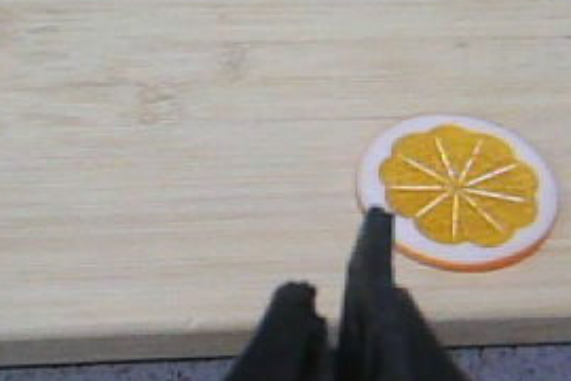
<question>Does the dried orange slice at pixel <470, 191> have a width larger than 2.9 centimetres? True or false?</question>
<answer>true</answer>
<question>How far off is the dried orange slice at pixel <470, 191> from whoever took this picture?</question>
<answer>about 29.9 centimetres</answer>
